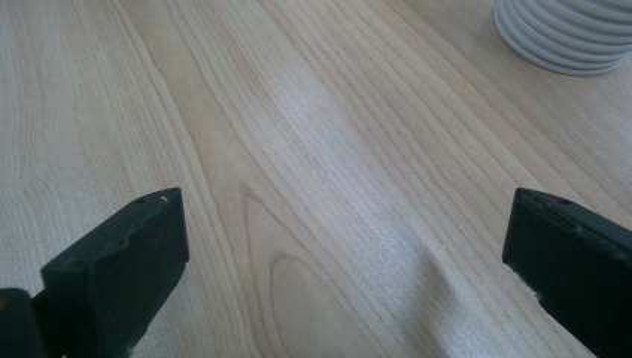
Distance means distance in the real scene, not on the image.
Query: Report the point-to-point distance between the spot at pixel (x=535, y=163) and the spot at pixel (x=246, y=82). Answer in a sentence.
Result: Between the spot at pixel (x=535, y=163) and the spot at pixel (x=246, y=82), the distance is 0.137 m.
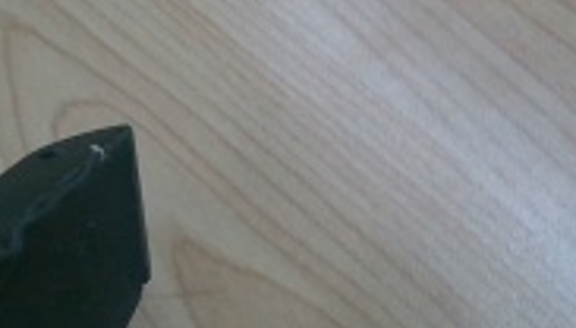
Query: Report the point-to-point distance between the spot at pixel (x=168, y=323) and the spot at pixel (x=410, y=316). Answer in a sentence.
Result: Between the spot at pixel (x=168, y=323) and the spot at pixel (x=410, y=316), the distance is 0.044 m.
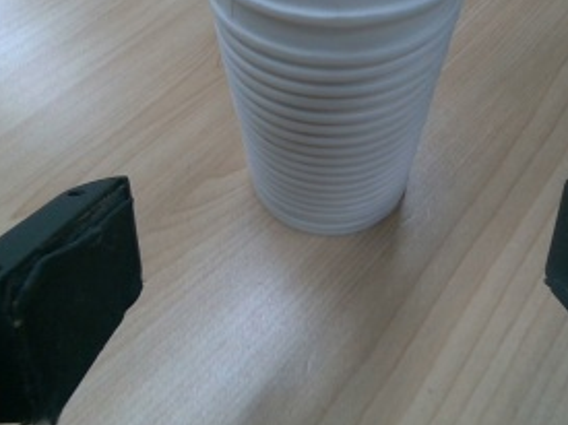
Query: Report the point-to-point distance between the spot at pixel (x=329, y=31) and the spot at pixel (x=112, y=360). Answer in a sentence.
Result: Between the spot at pixel (x=329, y=31) and the spot at pixel (x=112, y=360), the distance is 0.142 m.
